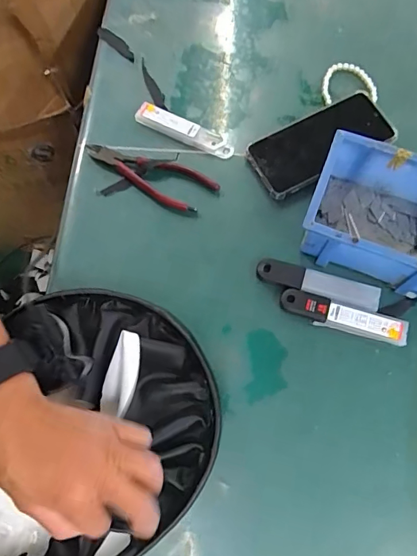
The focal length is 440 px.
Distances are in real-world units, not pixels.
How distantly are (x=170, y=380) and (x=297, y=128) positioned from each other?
333mm

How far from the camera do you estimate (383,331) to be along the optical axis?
445 mm

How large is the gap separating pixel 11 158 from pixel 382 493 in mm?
809

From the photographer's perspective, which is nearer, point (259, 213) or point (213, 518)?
point (213, 518)

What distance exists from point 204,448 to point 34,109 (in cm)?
65.1

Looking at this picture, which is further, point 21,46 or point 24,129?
point 24,129

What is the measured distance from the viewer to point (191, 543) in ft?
1.295

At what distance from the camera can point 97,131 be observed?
53.8 centimetres

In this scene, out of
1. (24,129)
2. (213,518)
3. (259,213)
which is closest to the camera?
(213,518)

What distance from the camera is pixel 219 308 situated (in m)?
0.469

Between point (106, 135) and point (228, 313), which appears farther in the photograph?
point (106, 135)

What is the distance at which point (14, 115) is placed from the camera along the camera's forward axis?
754 mm

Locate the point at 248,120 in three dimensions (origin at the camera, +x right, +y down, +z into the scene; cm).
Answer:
(5.0, -19.6, 55.0)

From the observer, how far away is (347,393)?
437mm

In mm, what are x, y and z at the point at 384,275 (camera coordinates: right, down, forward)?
(183, -3, 460)

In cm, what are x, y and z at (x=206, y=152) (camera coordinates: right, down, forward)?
(-0.2, -15.2, 53.3)

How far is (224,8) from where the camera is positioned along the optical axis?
61.2 cm

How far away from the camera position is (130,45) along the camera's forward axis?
1.940 ft

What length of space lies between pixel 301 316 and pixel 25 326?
0.267 metres

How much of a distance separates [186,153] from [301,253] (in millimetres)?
184

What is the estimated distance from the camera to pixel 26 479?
0.931ft

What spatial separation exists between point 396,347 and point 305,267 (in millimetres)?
122

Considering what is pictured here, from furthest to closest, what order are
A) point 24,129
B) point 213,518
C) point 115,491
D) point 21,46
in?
1. point 24,129
2. point 21,46
3. point 213,518
4. point 115,491
